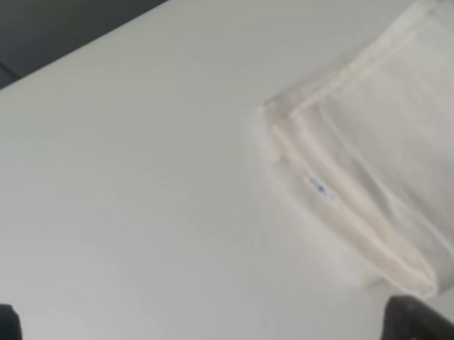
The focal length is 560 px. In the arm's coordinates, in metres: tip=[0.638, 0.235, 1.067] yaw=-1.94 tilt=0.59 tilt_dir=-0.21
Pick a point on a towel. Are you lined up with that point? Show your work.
Towel: pixel (389, 163)
Going straight down, the gripper lands at: (224, 294)
Gap right in the picture ≈ 0.117 m
Gap up in the picture ≈ 0.090 m
Picture right, in the arm's axes = (cos(yaw), sin(yaw)) = (cos(-1.94), sin(-1.94)) = (-0.361, -0.933)
Picture up, in the arm's axes = (-sin(yaw), cos(yaw)) = (0.933, -0.361)
Move = gap right * picture right + gap up * picture up = 0.117 * (-0.361, -0.933) + 0.090 * (0.933, -0.361) = (0.042, -0.142) m
New position = tip + move = (0.638, 0.235) + (0.042, -0.142) = (0.680, 0.093) m
Length of the move = sqrt(0.042^2 + (-0.142)^2) = 0.148 m
Lined up (within 0.02 m)? 0.148 >= 0.02, so no
